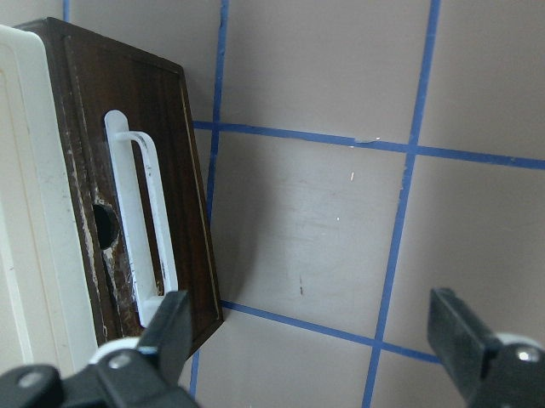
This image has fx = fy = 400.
When the spot at pixel column 506, row 354 and the spot at pixel column 37, row 183 are compared by distance to the camera, the closer is the spot at pixel column 506, row 354.
The distance between the camera and the spot at pixel column 169, row 101 comes out to 0.465 metres.
distance from the spot at pixel column 169, row 101 to the spot at pixel column 431, row 332 is roughly 0.406 metres
